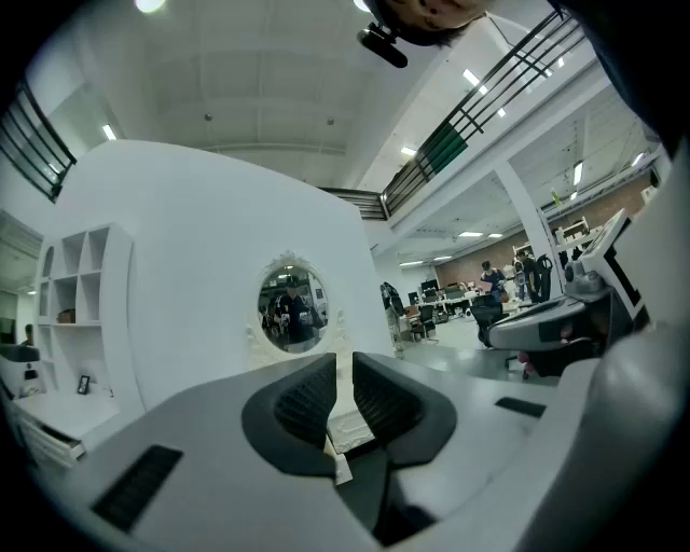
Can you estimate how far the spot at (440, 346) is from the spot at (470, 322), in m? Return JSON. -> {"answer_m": 2.002}
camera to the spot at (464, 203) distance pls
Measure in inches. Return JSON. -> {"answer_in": 107.7}
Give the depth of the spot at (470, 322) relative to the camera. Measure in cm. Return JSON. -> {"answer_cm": 430.5}
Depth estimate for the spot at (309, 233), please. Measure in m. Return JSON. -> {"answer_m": 1.209}
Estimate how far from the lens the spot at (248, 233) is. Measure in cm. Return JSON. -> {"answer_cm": 102.6}
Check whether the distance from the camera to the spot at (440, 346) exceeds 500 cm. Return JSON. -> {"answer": false}
